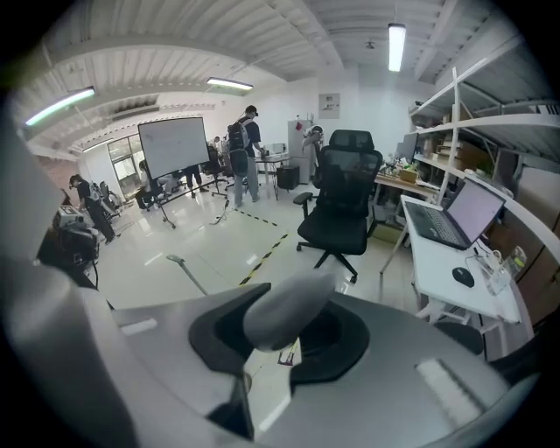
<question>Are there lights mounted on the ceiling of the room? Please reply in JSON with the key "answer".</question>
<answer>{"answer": "yes"}</answer>
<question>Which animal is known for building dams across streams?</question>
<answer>The beaver is known for building dams across streams.</answer>
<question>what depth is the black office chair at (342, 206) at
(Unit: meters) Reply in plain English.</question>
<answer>The distance between the camera and the black office chair at (342, 206) comes out to 1.15 meters.</answer>
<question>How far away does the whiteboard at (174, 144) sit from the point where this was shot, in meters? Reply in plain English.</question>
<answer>The camera sees the whiteboard at (174, 144) at a depth of 1.70 meters.</answer>
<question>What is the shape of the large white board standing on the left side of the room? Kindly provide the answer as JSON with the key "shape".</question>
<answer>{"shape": "rectangular"}</answer>
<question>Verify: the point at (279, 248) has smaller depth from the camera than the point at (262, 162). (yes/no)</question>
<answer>Yes.</answer>
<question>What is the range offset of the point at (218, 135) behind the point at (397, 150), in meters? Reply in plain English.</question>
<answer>Seen from the camera, the point at (218, 135) lies further off than the point at (397, 150) by about 2.84 meters.</answer>
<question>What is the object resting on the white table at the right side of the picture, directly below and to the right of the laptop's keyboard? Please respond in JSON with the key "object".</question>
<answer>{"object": "computer mouse"}</answer>
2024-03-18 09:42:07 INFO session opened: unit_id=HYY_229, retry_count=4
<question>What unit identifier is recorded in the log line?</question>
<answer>HYY_229</answer>
